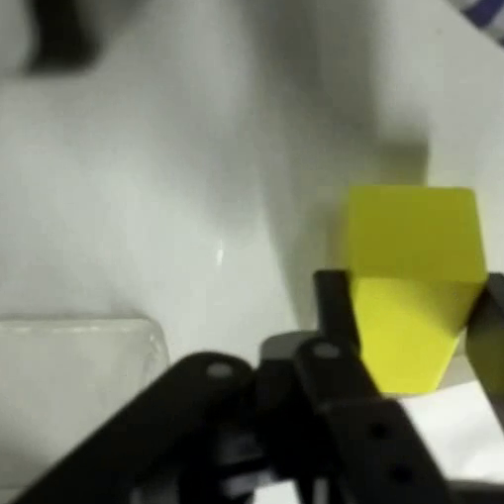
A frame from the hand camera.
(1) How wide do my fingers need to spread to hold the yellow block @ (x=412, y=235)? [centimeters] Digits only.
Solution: 2.8
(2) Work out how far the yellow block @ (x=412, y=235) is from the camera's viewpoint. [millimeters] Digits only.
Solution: 160
